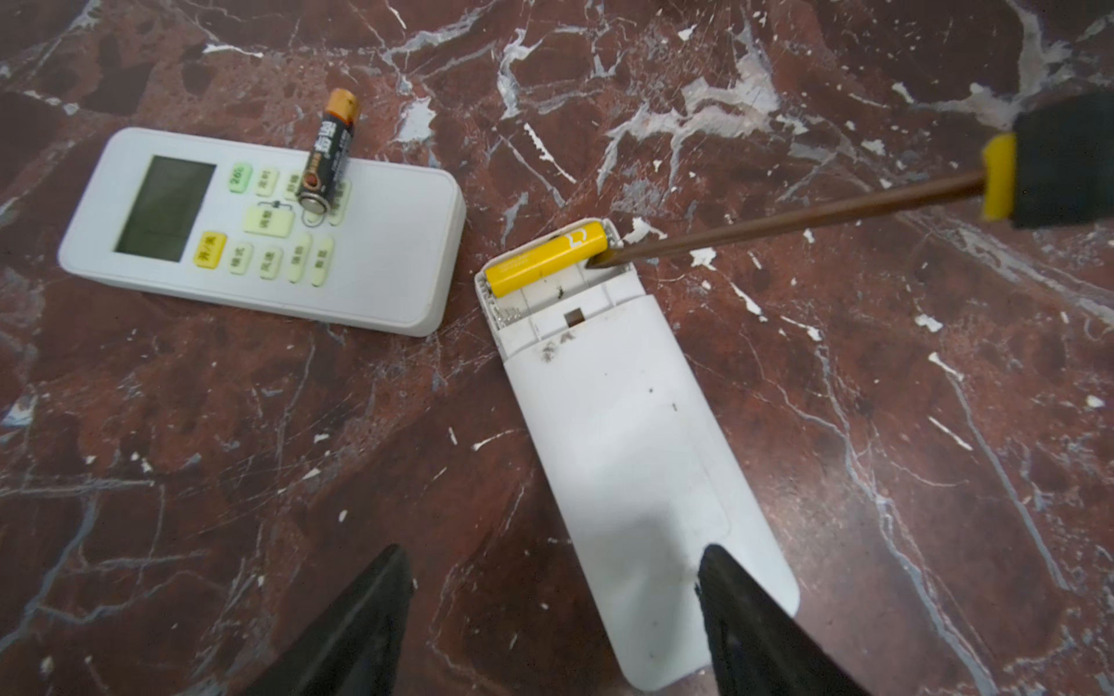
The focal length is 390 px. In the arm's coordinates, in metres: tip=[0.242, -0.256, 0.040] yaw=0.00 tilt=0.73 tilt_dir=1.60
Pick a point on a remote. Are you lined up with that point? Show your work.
Remote: at (633, 451)
Where the gripper would land if lowered vertically: (553, 544)
Gap right in the image ≈ 0.024 m
Gap up in the image ≈ 0.027 m
Image right, in the arm's axes = (cos(yaw), sin(yaw)) = (cos(0.00), sin(0.00)) = (1.000, 0.000)
Image up, in the arm's axes = (-sin(yaw), cos(yaw)) = (0.000, 1.000)
Move = gap right · image right + gap up · image up = 0.024 · (1.000, 0.000) + 0.027 · (0.000, 1.000) = (0.024, 0.027) m
New position = tip + move = (0.242, -0.256) + (0.024, 0.027) = (0.266, -0.229) m
Length of the move = √(0.024² + 0.027²) = 0.036 m
Lined up (within 0.02 m)? 0.036 ≥ 0.02, so no
